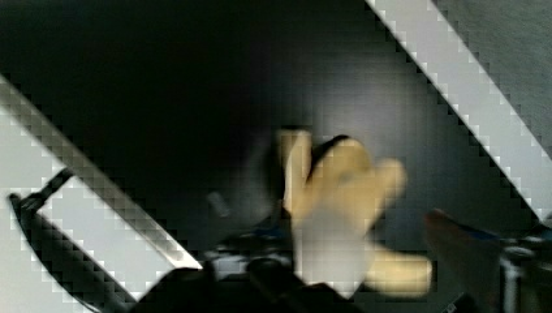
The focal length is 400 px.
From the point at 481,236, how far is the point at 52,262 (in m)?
0.38

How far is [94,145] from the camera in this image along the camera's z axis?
37.6cm

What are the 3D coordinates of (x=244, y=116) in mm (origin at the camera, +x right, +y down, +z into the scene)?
(-37, -35, 386)

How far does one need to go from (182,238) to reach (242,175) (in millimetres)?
82

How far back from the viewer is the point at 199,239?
38.7 cm

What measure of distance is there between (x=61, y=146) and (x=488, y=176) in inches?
16.55

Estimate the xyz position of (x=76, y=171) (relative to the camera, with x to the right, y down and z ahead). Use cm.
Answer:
(-19.3, 1.8, 37.7)

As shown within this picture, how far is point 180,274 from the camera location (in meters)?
0.10

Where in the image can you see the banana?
(339,209)

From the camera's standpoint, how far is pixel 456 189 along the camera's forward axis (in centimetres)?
41.2

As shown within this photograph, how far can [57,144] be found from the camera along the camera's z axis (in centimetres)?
37.7

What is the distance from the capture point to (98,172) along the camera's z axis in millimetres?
378

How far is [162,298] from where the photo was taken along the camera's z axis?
9.4 centimetres

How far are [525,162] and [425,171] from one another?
0.10 metres

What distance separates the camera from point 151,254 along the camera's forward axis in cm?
38.2
